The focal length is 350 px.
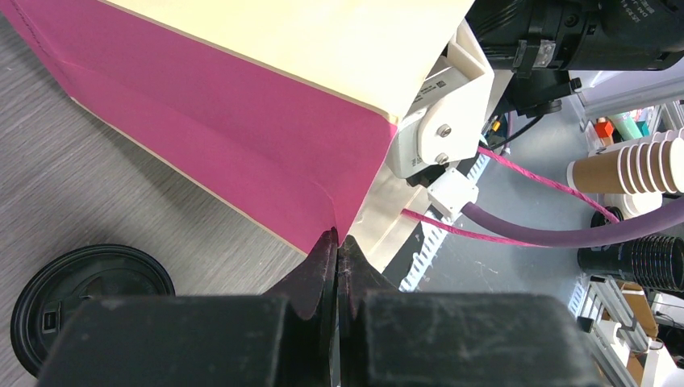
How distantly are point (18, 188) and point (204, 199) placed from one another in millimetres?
130

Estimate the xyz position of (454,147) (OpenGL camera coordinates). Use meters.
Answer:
(0.050, 0.022, -0.155)

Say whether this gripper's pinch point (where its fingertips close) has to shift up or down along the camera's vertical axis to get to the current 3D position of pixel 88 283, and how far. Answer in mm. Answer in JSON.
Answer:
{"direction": "down", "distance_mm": 44}

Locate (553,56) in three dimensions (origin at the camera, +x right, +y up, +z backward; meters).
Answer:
(0.110, 0.073, -0.179)

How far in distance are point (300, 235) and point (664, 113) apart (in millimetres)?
1171

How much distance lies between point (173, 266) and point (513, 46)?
30.1cm

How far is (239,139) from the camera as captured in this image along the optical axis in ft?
0.45

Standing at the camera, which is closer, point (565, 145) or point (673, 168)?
point (673, 168)

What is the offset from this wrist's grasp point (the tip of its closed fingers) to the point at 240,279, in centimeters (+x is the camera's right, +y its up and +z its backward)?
(-9.4, -6.2, -18.4)

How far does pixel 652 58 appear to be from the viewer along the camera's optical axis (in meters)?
0.16

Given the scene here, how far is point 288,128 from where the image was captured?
0.11 meters

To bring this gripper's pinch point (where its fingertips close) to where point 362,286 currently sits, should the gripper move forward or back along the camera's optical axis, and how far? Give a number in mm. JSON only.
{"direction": "back", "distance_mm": 63}

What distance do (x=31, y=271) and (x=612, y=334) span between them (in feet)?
3.12

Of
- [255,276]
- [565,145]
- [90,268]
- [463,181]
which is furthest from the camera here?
[565,145]

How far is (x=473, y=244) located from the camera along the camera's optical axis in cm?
51.8

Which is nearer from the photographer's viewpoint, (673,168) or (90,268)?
(90,268)

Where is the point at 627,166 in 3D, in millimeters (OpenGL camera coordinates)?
(495, 51, -597)

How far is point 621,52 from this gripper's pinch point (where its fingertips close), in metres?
0.16

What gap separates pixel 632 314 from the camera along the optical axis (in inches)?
29.24

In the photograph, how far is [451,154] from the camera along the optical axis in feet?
0.52

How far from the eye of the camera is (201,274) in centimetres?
31.4

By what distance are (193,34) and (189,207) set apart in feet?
0.76

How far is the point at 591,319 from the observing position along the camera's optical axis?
0.66 metres

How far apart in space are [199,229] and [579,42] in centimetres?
30.6

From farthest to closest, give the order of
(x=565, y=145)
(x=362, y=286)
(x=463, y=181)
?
(x=565, y=145) → (x=463, y=181) → (x=362, y=286)

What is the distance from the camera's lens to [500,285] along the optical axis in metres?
0.54

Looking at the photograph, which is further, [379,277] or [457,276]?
[457,276]
